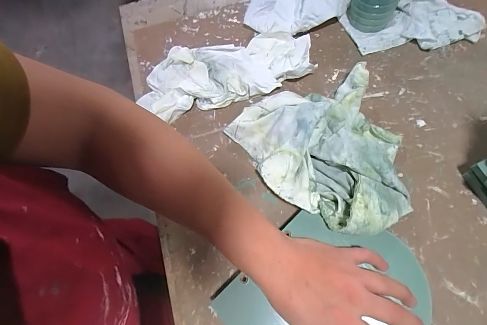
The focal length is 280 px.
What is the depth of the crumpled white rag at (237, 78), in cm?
41.0
